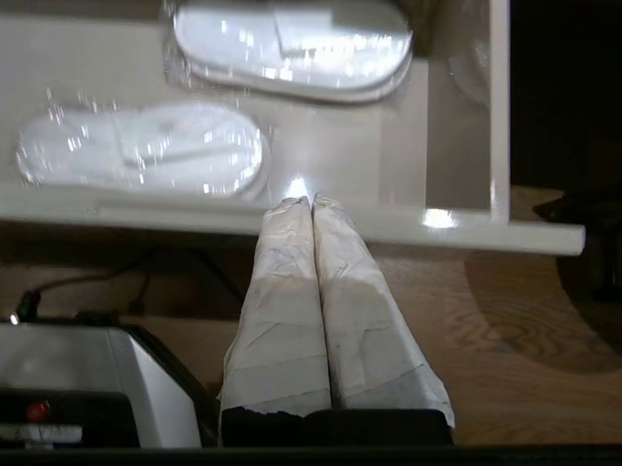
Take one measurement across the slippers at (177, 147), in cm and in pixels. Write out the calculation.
Physical size ≈ 27.4 cm
Edges: (19, 137), (267, 154)
Size in the image = √((267 - 19)² + (154 - 137)²) = 249 px
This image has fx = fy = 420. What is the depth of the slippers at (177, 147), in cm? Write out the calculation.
Distance from the camera = focal length × physical size / size in the image = 420 × 27.4 / 249 = 46.2 cm
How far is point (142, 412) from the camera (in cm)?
58.4
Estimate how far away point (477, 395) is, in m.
0.840
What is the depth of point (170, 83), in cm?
48.4
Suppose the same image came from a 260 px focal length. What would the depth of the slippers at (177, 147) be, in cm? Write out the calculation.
Distance from the camera = focal length × physical size / size in the image = 260 × 27.4 / 249 = 28.6 cm
